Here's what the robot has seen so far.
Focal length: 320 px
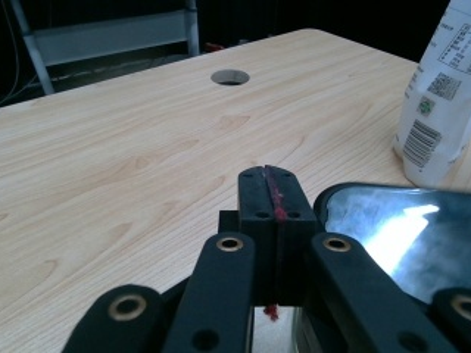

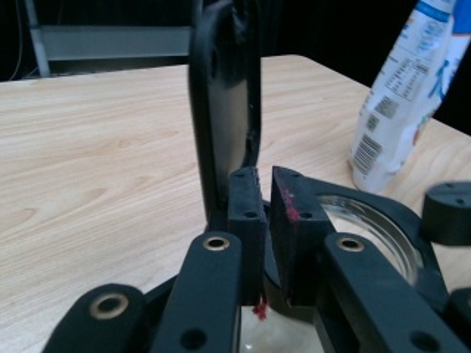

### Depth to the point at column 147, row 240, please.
about 22.2 centimeters

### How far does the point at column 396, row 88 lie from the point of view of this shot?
about 26.7 centimeters

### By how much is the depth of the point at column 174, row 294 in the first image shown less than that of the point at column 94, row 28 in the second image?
135.1 centimeters

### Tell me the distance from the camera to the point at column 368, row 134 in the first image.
about 31.8 centimeters

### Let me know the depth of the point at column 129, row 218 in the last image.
about 23.5 centimeters

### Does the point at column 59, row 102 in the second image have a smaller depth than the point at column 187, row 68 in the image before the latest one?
yes

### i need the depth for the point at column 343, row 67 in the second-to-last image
about 44.5 centimeters

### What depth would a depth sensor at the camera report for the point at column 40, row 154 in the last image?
about 27.8 centimeters

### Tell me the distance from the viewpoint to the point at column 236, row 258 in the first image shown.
about 6.6 centimeters

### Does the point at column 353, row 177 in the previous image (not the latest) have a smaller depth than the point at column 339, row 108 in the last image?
yes

